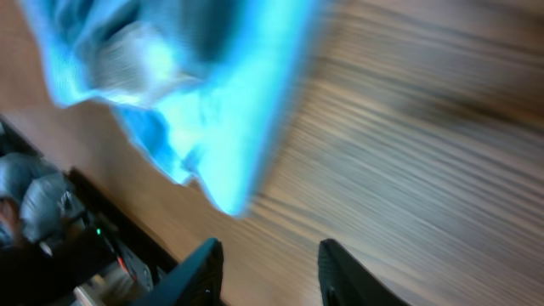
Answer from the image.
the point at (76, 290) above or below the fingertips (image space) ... Below
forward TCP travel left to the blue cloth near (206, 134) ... 10 cm
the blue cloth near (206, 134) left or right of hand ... Left
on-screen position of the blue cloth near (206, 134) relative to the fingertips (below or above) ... Above
